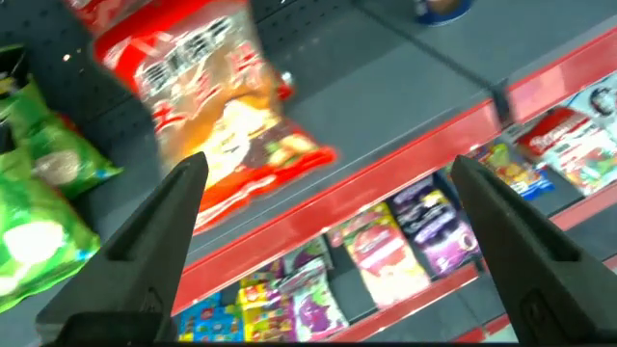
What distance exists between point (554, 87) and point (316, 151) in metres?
0.23

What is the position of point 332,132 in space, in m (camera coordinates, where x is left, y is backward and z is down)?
(-0.026, -0.344, -0.051)

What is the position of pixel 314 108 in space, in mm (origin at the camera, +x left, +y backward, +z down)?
(-8, -378, -85)

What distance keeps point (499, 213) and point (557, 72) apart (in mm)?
278

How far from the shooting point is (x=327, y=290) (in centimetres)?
64.3

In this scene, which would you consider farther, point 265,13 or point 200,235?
point 265,13

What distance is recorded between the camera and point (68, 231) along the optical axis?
0.35m

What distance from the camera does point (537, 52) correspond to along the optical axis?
0.982 ft

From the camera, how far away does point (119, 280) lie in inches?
2.89

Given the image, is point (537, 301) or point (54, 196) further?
point (54, 196)

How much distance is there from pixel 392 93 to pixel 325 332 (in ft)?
1.57

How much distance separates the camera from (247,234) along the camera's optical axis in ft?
1.00

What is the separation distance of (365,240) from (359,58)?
38.5 centimetres

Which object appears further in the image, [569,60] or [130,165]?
[130,165]

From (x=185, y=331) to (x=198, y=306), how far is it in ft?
0.18

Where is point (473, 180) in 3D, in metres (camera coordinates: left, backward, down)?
(-0.059, -0.112, 0.000)

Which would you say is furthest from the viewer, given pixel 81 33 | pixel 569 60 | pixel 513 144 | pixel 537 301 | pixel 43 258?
pixel 513 144

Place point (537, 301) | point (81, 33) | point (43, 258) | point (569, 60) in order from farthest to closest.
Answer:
point (81, 33) → point (43, 258) → point (569, 60) → point (537, 301)

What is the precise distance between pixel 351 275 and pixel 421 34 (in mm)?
478

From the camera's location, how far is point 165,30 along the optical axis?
0.33m

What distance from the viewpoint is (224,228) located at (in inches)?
12.44

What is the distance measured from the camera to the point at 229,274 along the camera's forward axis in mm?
314

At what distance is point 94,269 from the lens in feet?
0.25
